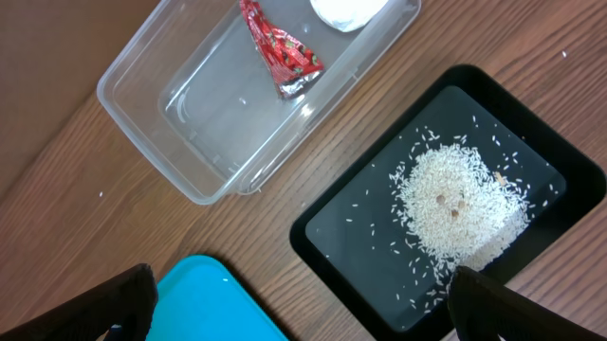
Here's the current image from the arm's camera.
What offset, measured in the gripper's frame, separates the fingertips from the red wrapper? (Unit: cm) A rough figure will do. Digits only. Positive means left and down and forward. (1, -3, 31)
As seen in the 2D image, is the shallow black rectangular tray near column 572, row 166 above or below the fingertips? above
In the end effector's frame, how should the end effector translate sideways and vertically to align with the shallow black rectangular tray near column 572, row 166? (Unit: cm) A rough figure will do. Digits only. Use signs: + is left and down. (-28, 6)
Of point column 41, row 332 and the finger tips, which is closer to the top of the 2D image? the finger tips
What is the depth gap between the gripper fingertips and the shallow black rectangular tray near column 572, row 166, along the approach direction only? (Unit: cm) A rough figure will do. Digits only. 22
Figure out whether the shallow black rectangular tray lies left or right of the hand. right
